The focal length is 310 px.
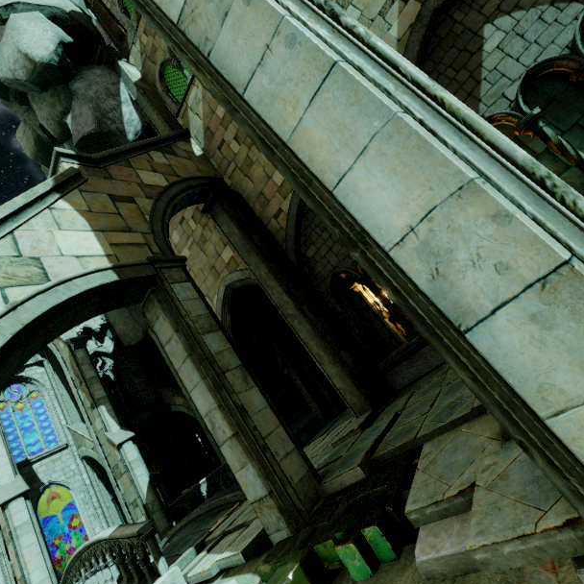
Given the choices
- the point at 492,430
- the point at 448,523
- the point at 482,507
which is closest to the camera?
the point at 482,507

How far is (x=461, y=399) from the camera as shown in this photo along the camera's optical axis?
12.8 ft

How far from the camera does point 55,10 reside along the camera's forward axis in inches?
431

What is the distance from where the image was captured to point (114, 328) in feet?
76.8

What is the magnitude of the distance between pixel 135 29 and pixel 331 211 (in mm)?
14484

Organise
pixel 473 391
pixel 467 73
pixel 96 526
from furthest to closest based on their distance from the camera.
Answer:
pixel 96 526 > pixel 467 73 > pixel 473 391

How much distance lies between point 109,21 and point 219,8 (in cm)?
1548

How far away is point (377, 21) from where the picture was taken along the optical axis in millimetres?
6437

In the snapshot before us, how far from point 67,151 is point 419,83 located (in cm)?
696

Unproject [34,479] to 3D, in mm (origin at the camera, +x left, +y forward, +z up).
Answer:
(14236, 17120, -10355)

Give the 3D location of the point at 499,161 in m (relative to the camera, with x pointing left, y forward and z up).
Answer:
(-0.85, 1.25, 0.53)

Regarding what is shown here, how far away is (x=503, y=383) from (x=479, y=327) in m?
0.27

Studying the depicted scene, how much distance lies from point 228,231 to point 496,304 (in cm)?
785

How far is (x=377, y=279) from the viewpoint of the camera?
1644 mm

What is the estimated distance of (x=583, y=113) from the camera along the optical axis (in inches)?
293

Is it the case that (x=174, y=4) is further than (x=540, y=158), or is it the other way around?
(x=540, y=158)

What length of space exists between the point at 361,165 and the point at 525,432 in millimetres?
1401

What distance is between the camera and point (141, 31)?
36.3 feet

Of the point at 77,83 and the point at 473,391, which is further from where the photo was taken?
the point at 77,83

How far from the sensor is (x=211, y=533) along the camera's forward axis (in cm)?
709

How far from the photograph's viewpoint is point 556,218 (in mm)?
1174

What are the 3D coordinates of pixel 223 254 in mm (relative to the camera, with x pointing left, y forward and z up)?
(2258, 10105, 1255)
